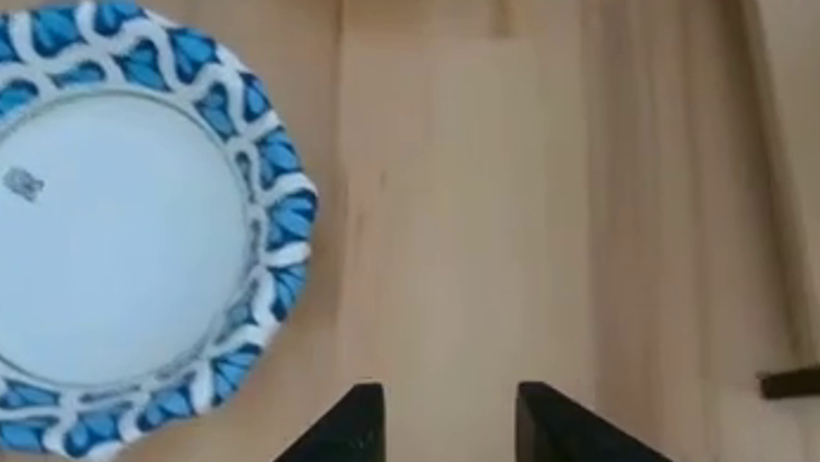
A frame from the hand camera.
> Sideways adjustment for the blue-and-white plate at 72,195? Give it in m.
left: 0.148 m
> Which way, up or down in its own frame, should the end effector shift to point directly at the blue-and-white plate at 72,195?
down
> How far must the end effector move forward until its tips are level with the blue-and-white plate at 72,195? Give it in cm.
22.9 cm
